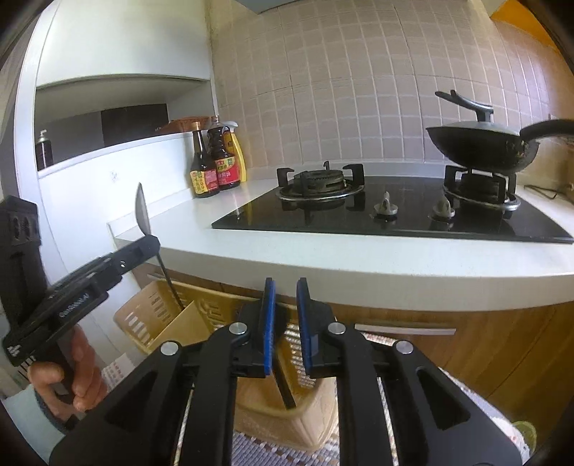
more remote of the point at x=269, y=319 and the point at x=257, y=164: the point at x=257, y=164
the point at x=252, y=218 depth from viewpoint: 0.419 meters
farther item, the point at x=293, y=189 vs the point at x=257, y=371: the point at x=293, y=189
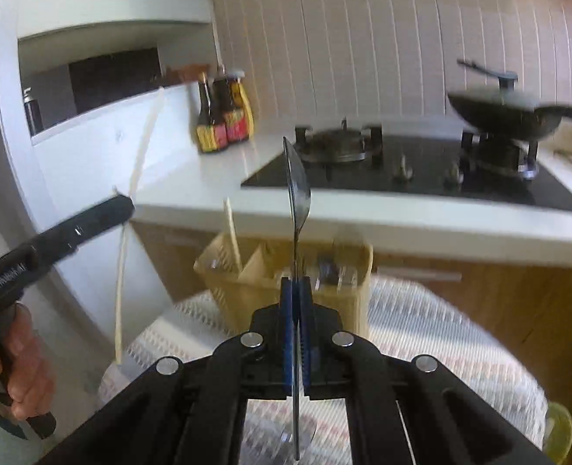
more remote of the point at x=445, y=214 and the point at x=383, y=35: the point at x=383, y=35
the point at x=75, y=192 depth from viewpoint: 0.486 meters
farther item, the point at x=213, y=186 vs the point at x=157, y=400: the point at x=213, y=186
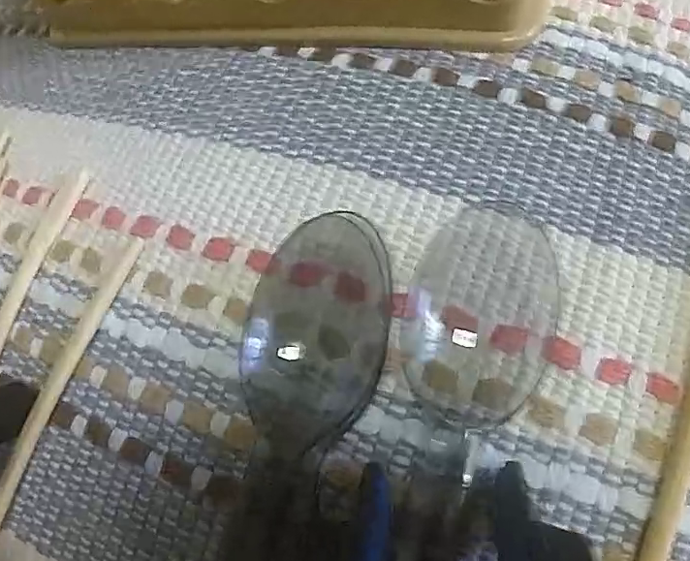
more remote of the point at x=245, y=82 and the point at x=589, y=195: the point at x=245, y=82
the point at x=262, y=312 depth from viewpoint: 0.142 meters
farther item, the point at x=337, y=56 vs the point at x=363, y=269: the point at x=337, y=56
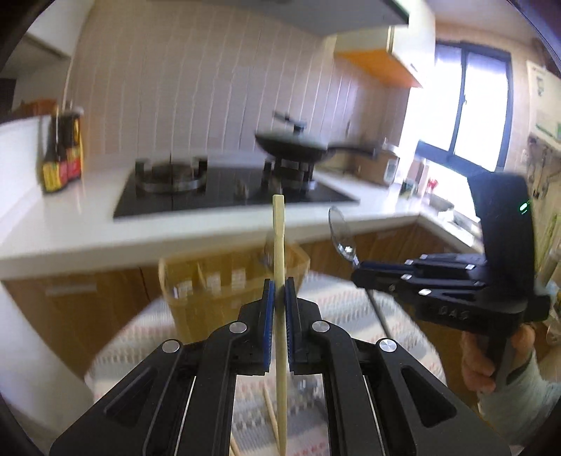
more remote of the point at x=214, y=113 and the point at x=139, y=218: the point at x=214, y=113
the point at x=117, y=123 depth from viewpoint: 0.572 meters
farther item, the point at x=257, y=182 vs the point at x=400, y=231: the point at x=400, y=231
